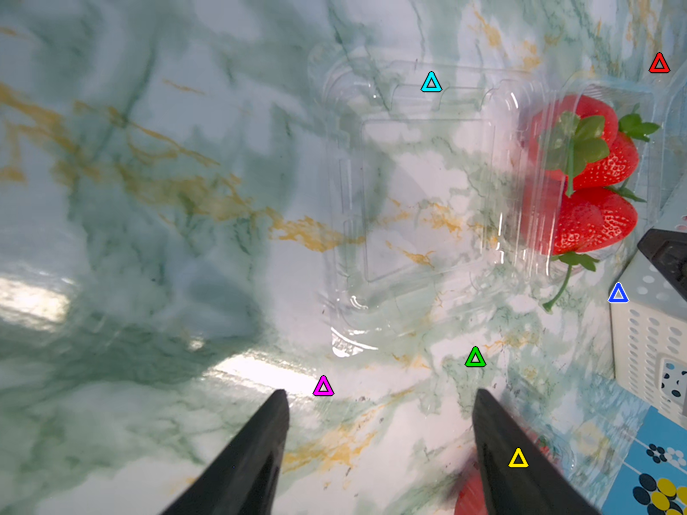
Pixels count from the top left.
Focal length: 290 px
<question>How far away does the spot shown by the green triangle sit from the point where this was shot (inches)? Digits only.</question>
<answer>7.4</answer>
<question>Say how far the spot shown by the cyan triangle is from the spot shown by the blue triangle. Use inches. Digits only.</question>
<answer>12.1</answer>
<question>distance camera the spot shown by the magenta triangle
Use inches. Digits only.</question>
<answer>5.4</answer>
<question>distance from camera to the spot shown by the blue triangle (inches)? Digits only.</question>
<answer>10.6</answer>
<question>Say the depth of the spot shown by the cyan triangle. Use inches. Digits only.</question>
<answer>4.6</answer>
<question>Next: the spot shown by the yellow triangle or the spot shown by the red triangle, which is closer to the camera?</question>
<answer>spot shown by the yellow triangle</answer>
